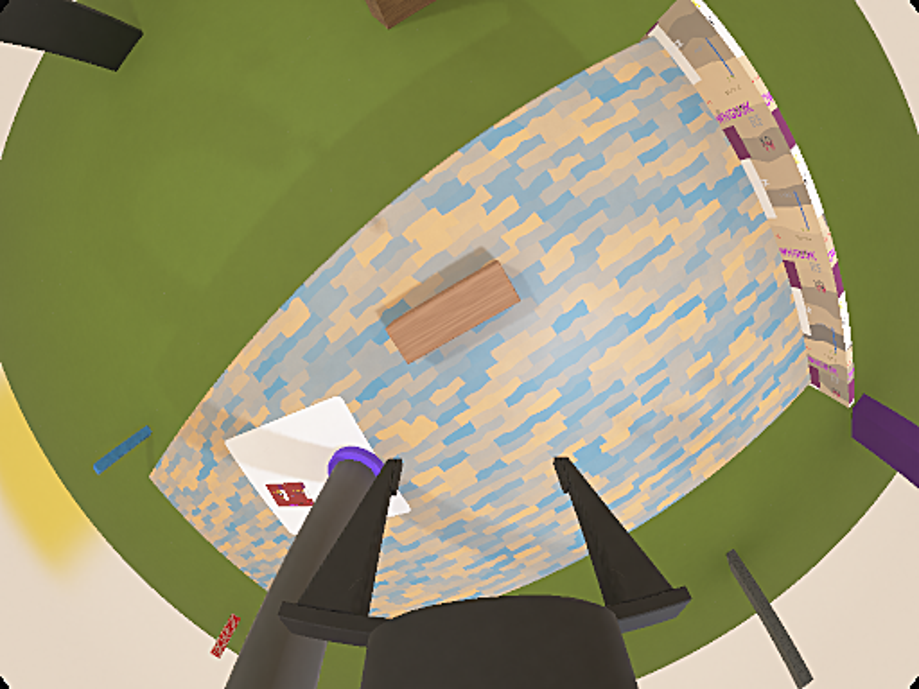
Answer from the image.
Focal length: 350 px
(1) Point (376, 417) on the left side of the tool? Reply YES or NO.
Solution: YES
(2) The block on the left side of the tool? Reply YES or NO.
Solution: YES
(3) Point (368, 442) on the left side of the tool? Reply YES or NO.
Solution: YES
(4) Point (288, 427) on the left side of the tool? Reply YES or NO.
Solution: YES
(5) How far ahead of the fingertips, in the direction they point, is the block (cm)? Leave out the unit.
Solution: 24.8
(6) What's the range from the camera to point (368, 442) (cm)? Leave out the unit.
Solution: 48.6
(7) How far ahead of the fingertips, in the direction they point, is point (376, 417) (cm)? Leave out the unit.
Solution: 28.9
